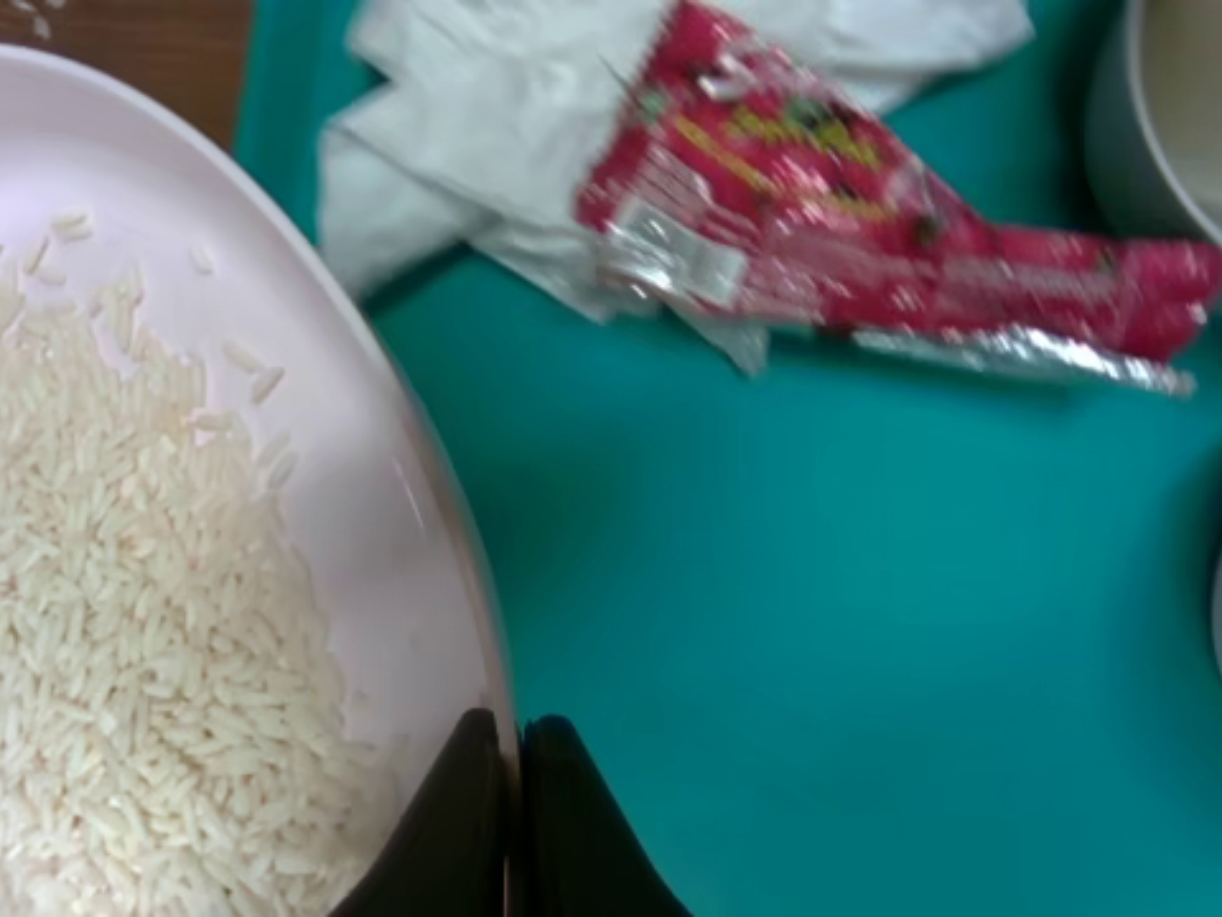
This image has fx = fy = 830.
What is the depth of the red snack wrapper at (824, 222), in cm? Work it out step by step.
Actual span ≈ 13.5 cm
Opposite edges: (620, 126), (1179, 391)
Apparent span = sqrt((1179 - 620)^2 + (391 - 126)^2) = 619 px
Distance from the camera = focal length * actual span / apparent span = 830 * 13.5 / 619 = 18.1 cm
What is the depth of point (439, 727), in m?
0.110
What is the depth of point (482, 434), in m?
0.229
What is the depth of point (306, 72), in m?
0.242
